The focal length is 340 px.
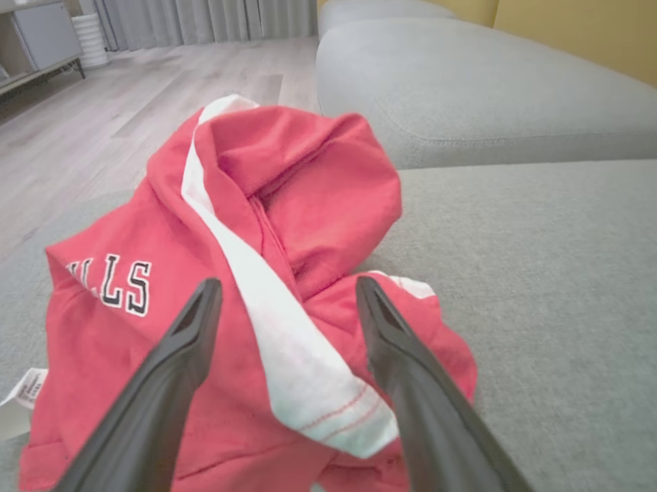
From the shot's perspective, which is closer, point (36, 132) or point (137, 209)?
point (137, 209)

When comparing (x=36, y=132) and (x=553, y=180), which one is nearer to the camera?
(x=553, y=180)

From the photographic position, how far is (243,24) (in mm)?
3016

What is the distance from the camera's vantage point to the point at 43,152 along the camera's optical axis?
1268mm

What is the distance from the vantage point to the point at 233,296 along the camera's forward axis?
0.111 m

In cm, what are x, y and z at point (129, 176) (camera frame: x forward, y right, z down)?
(110.7, -70.3, -24.8)

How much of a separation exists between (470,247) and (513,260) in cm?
2.7

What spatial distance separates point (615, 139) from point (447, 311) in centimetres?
52.6

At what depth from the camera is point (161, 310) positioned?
0.118 metres

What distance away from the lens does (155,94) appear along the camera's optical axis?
185.1cm

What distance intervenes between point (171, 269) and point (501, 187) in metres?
0.294

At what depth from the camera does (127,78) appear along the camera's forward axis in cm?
216.4

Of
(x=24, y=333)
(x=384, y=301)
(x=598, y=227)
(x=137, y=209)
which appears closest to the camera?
(x=384, y=301)

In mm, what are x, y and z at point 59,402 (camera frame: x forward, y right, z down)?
(124, -114, 67)

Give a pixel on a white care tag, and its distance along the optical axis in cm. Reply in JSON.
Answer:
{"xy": [9, 410], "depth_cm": 13.2}

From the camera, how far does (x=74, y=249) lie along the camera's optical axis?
139 mm

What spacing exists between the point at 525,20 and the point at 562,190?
3.885 feet

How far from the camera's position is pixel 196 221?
5.03 inches
